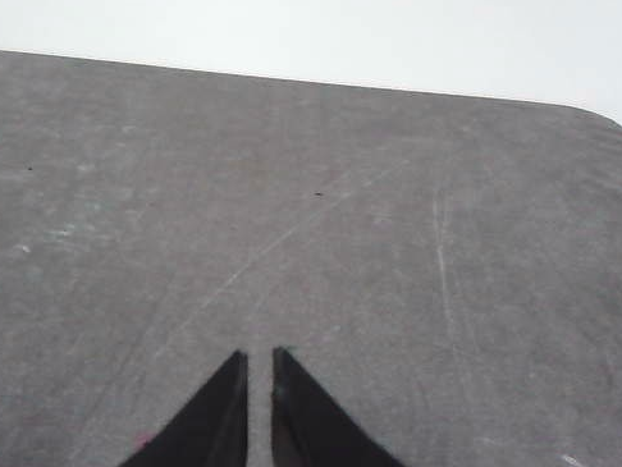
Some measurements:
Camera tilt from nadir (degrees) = 59
